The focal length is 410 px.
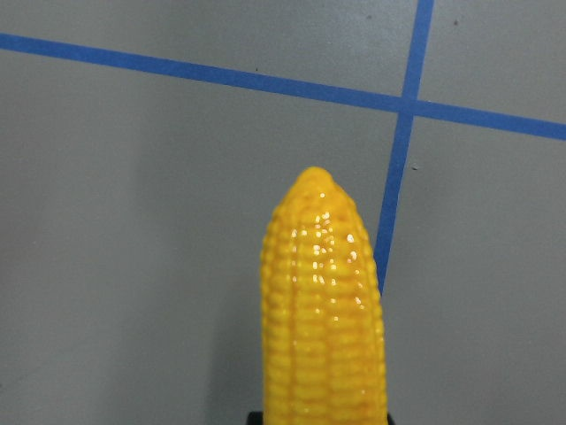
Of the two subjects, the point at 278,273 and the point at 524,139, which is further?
the point at 524,139

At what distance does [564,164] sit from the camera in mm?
261

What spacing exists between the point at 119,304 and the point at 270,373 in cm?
17.5

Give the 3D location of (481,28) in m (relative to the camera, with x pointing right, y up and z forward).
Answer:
(0.127, 0.116, 0.260)

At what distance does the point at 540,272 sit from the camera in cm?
26.3

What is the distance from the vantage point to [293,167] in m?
0.262

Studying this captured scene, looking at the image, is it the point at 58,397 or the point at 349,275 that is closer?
the point at 349,275

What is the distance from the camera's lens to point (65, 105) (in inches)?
10.35

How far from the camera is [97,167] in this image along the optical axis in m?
0.264

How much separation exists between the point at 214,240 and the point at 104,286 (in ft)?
0.255

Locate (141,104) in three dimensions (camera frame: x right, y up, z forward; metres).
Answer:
(-0.091, 0.068, 0.262)

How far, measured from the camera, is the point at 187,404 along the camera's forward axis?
267 mm

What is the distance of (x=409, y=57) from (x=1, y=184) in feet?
0.904

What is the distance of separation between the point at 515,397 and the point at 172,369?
0.737 ft

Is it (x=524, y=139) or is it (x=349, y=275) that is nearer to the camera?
(x=349, y=275)

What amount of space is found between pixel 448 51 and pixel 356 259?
0.639 feet

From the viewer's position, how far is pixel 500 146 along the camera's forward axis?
261 mm

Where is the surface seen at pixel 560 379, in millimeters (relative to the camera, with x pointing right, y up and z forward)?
(181, -110, 265)

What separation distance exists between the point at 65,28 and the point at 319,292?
25.0 cm

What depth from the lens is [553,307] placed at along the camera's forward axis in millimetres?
264

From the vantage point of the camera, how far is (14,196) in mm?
264
